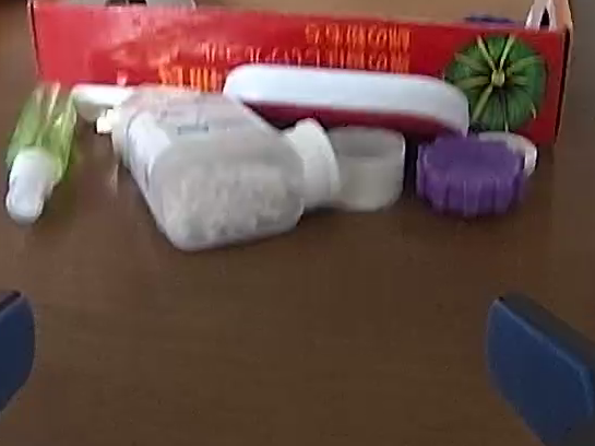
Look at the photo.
Q1. Width of the purple cap please. Give it in cm. Answer in JSON.
A1. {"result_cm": 5.1}

Q2. depth from camera for the white pill bottle
Give it in cm. Answer in JSON.
A2. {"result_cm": 34.3}

Q3. How far does the camera sit from the purple cap (cm)? Answer in JSON.
A3. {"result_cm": 36.1}

